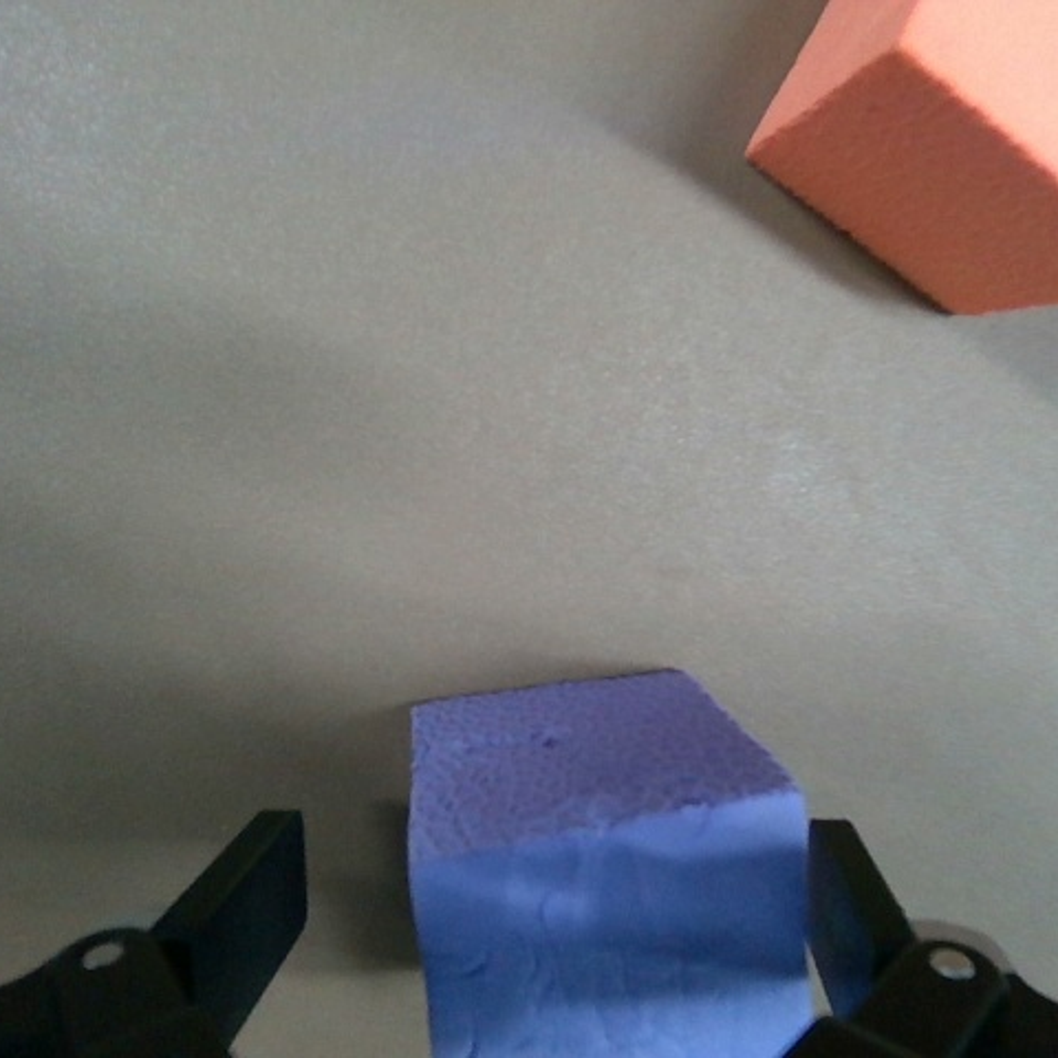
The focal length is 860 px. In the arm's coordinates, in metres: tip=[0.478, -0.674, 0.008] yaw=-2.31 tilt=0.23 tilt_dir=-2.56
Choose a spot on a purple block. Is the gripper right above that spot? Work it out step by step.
Purple block: pixel (594, 851)
Where the gripper would land: (556, 861)
Offset right in the picture ~ 0.000 m
Offset up in the picture ~ 0.024 m
Picture right, in the arm's axes = (cos(yaw), sin(yaw)) = (cos(-2.31), sin(-2.31)) = (-0.674, -0.739)
Picture up, in the arm's axes = (-sin(yaw), cos(yaw)) = (0.739, -0.674)
Move = offset right * picture right + offset up * picture up = 0.000 * (-0.674, -0.739) + 0.024 * (0.739, -0.674) = (0.018, -0.016) m
New position = tip + move = (0.478, -0.674) + (0.018, -0.016) = (0.496, -0.690) m
Length of the move = sqrt(0.018**2 + (-0.016)**2) = 0.024 m
Lined up (within 0.02 m)? 0.024 >= 0.02, so no
